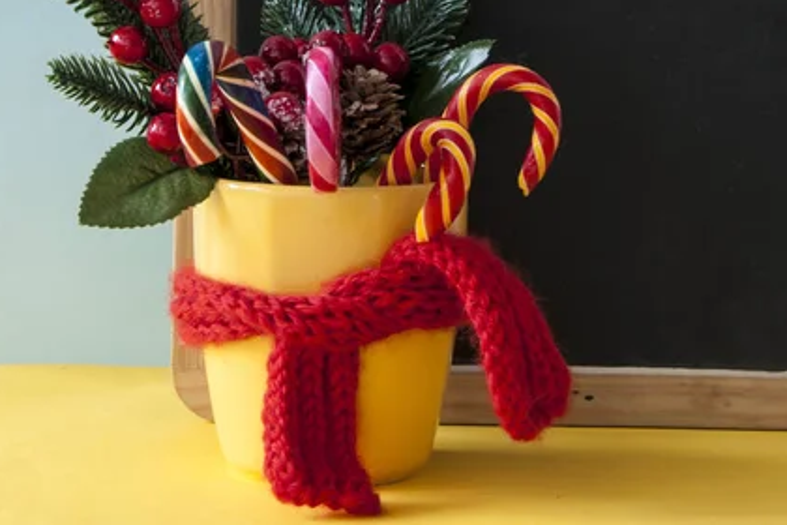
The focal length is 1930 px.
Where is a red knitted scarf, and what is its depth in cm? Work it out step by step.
Pixel: (362, 321)
Opposite edges: (182, 340), (546, 325)
Span in the image = sqrt((546 - 182)^2 + (340 - 325)^2) = 364 px
True span ≈ 11.8 cm
Depth = focal length * true span / span in the image = 1930 * 11.8 / 364 = 62.6 cm
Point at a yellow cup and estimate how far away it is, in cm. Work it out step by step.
Pixel: (302, 267)
Opposite edges: (257, 184), (396, 477)
Span in the image = sqrt((396 - 257)^2 + (477 - 184)^2) = 324 px
True span ≈ 10.7 cm
Depth = focal length * true span / span in the image = 1930 * 10.7 / 324 = 63.7 cm
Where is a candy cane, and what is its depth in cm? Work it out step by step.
Pixel: (323, 119)
Opposite edges: (321, 47), (325, 192)
Span in the image = sqrt((325 - 321)^2 + (192 - 47)^2) = 145 px
True span ≈ 4.7 cm
Depth = focal length * true span / span in the image = 1930 * 4.7 / 145 = 62.6 cm
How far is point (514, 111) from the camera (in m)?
0.762
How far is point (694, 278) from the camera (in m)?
0.756
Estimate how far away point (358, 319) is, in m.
0.627
